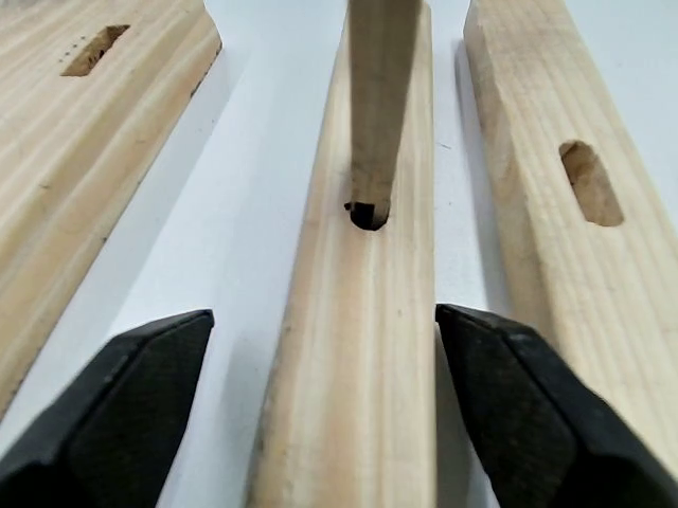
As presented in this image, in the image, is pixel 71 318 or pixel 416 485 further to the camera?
pixel 71 318

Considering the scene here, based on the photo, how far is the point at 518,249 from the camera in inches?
4.03

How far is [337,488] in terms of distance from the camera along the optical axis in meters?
0.063

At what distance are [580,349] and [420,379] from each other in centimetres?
4.2

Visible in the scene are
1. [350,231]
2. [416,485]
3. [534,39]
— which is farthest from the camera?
[534,39]

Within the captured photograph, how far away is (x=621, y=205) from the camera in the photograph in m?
0.098

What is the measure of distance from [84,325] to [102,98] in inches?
3.27

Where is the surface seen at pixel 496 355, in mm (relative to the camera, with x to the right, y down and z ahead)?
(35, 16, 69)

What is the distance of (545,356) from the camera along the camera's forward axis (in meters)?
0.063

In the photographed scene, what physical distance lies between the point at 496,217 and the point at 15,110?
7.27 inches

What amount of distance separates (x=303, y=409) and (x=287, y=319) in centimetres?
2.1

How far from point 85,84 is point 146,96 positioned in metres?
0.021

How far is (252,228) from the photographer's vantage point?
0.412ft

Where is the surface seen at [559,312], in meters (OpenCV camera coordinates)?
(0.058, 0.009, 0.083)

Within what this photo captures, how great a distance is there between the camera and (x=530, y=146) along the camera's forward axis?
11.0cm

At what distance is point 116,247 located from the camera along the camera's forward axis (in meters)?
0.124

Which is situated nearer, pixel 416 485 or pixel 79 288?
pixel 416 485

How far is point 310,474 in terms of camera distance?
6.4 cm

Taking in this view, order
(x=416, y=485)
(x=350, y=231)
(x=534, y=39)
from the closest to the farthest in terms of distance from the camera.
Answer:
(x=416, y=485) → (x=350, y=231) → (x=534, y=39)

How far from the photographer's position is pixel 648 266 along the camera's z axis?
8.9 centimetres

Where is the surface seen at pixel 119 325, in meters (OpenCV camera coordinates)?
(-0.072, 0.015, 0.108)

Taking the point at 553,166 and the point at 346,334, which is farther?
the point at 553,166

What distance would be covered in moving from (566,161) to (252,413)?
13.5cm
